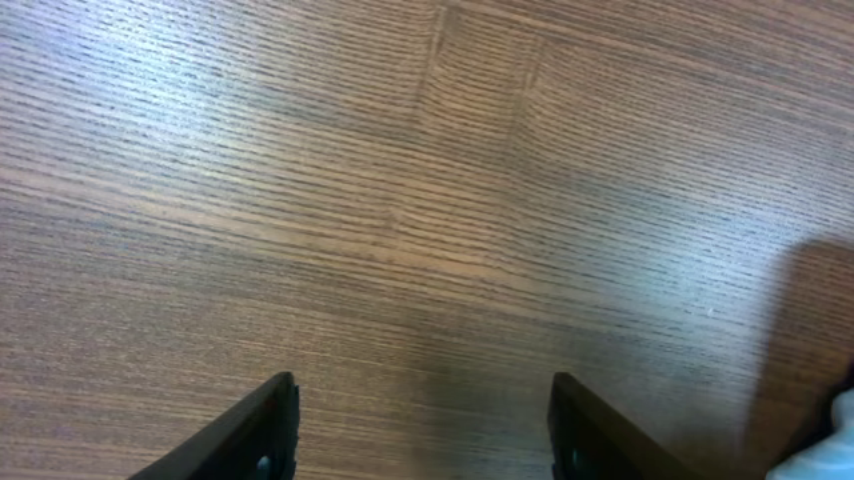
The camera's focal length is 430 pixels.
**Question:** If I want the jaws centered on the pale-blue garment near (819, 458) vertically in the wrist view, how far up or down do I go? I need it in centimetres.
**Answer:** down 10.0 cm

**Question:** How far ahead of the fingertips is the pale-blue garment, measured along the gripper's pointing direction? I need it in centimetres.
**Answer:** 6.0 cm

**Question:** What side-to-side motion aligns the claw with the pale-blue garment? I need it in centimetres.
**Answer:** right 17.6 cm

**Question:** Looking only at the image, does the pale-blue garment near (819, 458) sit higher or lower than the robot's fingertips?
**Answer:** lower

